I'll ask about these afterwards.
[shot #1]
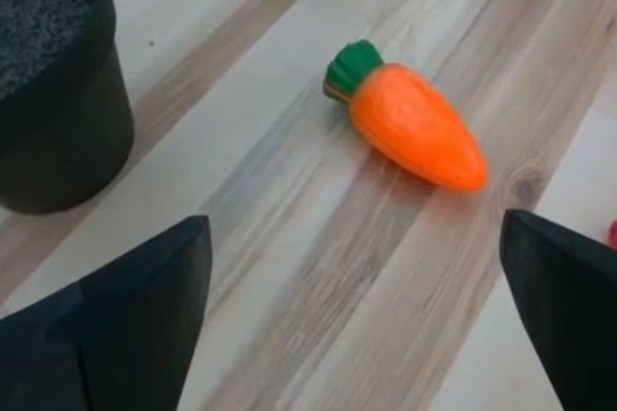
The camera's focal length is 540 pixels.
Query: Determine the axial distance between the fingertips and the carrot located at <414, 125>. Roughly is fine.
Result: Approx. 132 mm.
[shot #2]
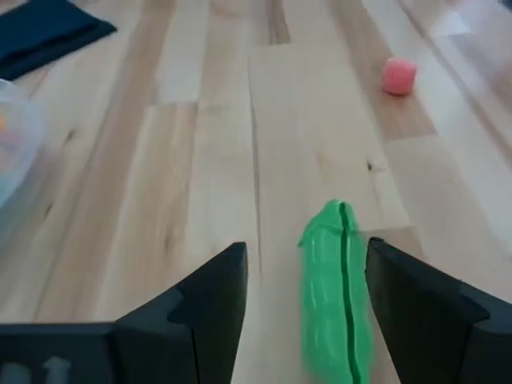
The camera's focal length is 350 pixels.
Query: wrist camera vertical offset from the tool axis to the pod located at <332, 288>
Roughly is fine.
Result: Down: 34 mm.
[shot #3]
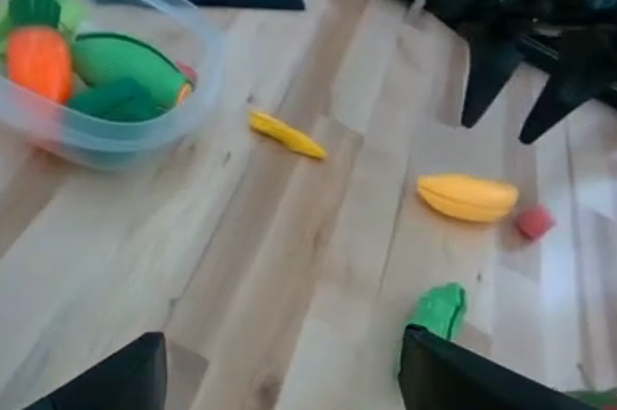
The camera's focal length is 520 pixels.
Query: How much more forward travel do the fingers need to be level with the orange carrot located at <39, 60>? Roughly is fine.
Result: Approx. 243 mm.
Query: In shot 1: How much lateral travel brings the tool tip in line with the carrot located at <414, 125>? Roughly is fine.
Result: Right: 38 mm.
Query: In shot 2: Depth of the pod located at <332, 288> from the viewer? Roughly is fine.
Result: Approx. 150 mm.
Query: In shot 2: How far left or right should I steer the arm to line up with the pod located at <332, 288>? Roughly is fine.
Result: Right: 16 mm.
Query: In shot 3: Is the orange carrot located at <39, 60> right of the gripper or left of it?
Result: Left.
